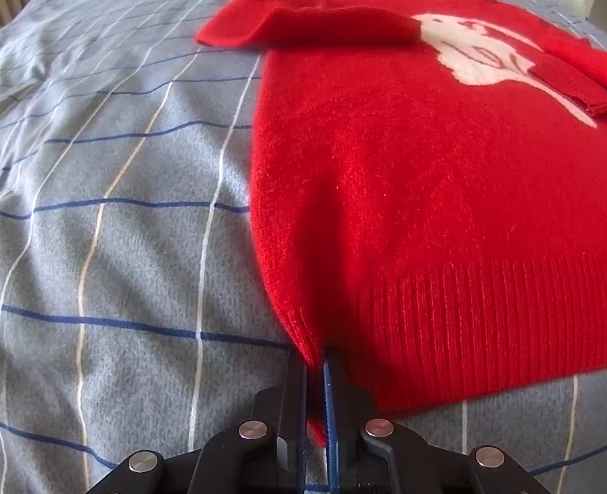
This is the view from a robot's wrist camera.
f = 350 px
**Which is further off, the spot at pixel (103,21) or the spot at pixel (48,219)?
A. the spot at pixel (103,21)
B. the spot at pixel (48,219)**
A

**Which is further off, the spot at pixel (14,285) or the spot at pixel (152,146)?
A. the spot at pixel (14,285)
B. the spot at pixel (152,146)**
B

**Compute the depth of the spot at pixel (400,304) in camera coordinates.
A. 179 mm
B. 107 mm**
B

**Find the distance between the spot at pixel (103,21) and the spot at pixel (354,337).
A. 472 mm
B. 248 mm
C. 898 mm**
A

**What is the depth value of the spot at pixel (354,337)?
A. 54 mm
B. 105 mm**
B

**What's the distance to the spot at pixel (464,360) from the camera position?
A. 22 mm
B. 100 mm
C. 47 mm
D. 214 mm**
B

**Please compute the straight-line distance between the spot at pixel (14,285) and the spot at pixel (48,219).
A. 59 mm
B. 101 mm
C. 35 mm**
C

